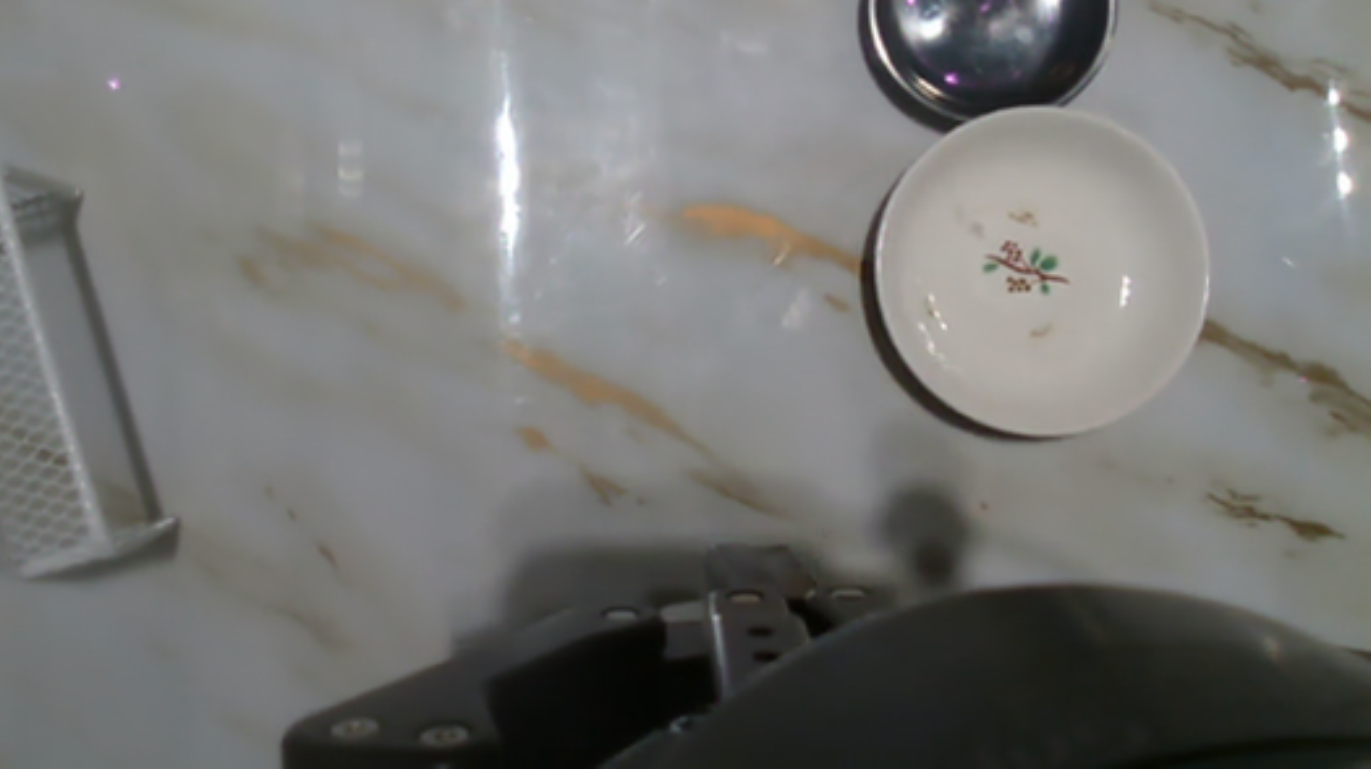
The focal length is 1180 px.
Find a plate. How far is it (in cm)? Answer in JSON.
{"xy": [1042, 241], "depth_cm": 37.9}
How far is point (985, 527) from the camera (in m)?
0.384
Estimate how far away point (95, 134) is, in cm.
38.7
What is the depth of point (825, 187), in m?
0.388
